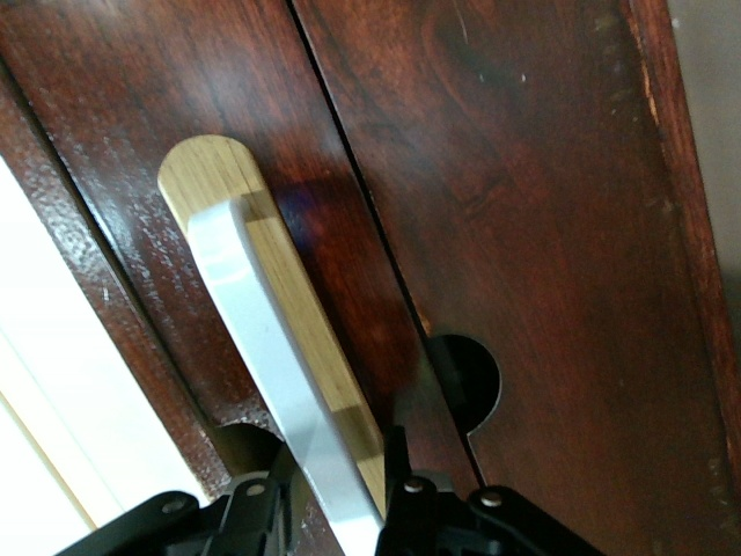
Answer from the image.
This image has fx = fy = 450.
Let's figure out how wide the dark round notch is.
[A] 19.0 cm
[B] 9.2 cm
[C] 4.5 cm
[D] 2.2 cm
Answer: D
Tell me the distance between the dark round notch seen at [469, 377] and the white bar handle seen at [272, 359].
[A] 7.7 cm
[B] 5.2 cm
Answer: A
What is the depth value of the dark round notch?
[A] 9.9 cm
[B] 16.2 cm
Answer: B
